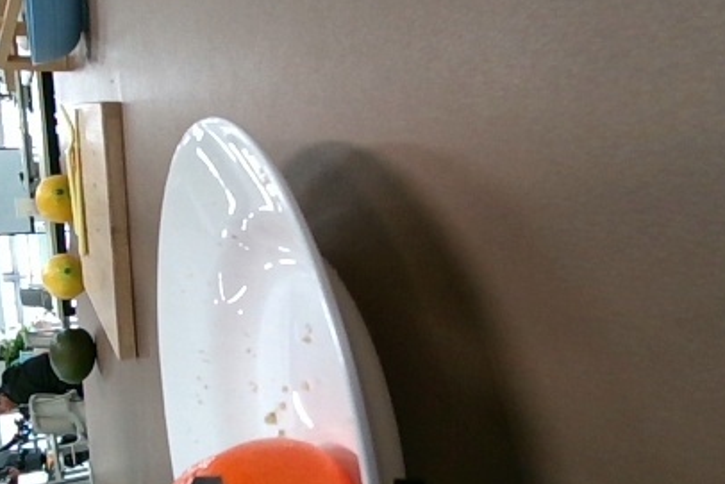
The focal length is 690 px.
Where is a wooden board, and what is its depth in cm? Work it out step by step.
Position in the image: (106, 259)
Endpoints: (94, 105), (117, 354)
Apparent span = √((117 − 94)² + (354 − 105)²) = 250 px
True span ≈ 23.4 cm
Depth = focal length × true span / apparent span = 690 × 23.4 / 250 = 64.6 cm
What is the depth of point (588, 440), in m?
0.126
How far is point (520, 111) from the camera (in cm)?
13.5
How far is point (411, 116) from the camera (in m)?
0.171
